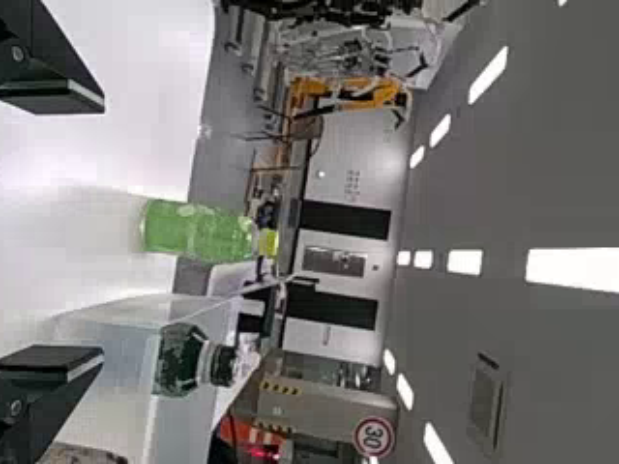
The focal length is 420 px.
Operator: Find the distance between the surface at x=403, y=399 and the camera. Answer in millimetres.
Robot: About 7419 mm
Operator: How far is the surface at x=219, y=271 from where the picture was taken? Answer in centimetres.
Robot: About 128.2 cm
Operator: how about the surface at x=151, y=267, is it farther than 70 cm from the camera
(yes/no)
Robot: No
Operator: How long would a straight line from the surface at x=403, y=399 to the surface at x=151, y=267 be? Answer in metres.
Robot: About 7.719 m
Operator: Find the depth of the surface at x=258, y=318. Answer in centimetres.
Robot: About 158.7 cm
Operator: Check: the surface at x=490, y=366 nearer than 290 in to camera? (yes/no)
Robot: Yes
